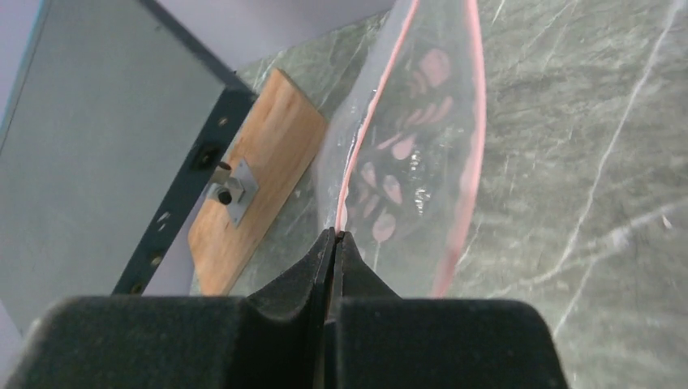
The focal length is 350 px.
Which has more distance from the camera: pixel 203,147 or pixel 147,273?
pixel 147,273

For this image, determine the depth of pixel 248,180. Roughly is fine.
645 mm

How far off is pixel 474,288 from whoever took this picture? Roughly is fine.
337 mm

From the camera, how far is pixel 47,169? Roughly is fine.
398 mm

